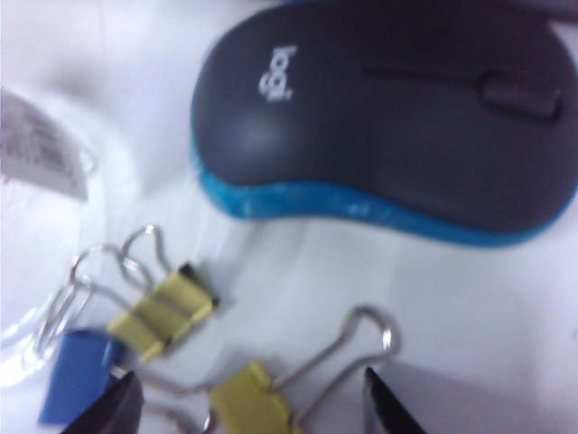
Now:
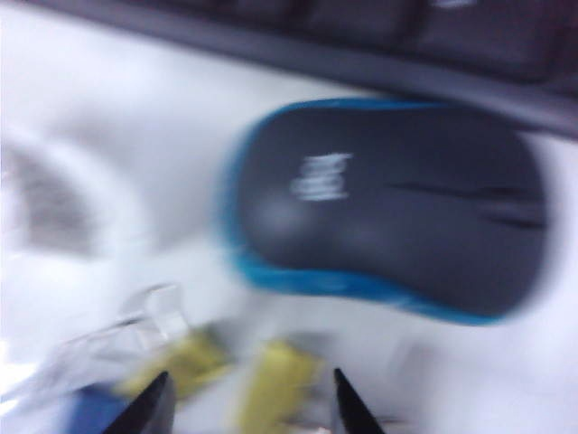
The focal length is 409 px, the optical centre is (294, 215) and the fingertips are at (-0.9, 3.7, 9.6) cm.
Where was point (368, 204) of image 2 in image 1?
[329, 100]
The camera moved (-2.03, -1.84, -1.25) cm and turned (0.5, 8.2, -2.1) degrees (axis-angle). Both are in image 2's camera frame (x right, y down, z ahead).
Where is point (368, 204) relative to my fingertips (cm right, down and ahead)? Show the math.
In image 1: (329, 100)
Lens distortion: small
With the camera's turn undone = (329, 100) rotated by (-0.5, -8.2, 2.1) degrees = (274, 104)
Parallax in y = 104 − 204 = -100 px
Pixels from centre = 104 − 215 = -111 px
Depth = (focal length × move down − pixels from centre × move ahead) ÷ parallax = (409 × (-1.84) − (-111) × (-1.25)) ÷ (-100) = (-752.56 − 138.75) ÷ (-100) = -891.31 ÷ (-100) = 8.9 cm
Right of the camera = (x − centre x) × depth ÷ focal length = (368 − 294) × 8.9 ÷ 409 = 1.6 cm
Down from the camera = (y − centre y) × depth ÷ focal length = (204 − 215) × 8.9 ÷ 409 = -0.2 cm
Offset = (right, down, depth) − fingertips = (1.6, -0.2, 8.9) − (-0.9, 3.7, 9.6) = (2.5, -3.9, -0.7) cm
Between the fingers? no
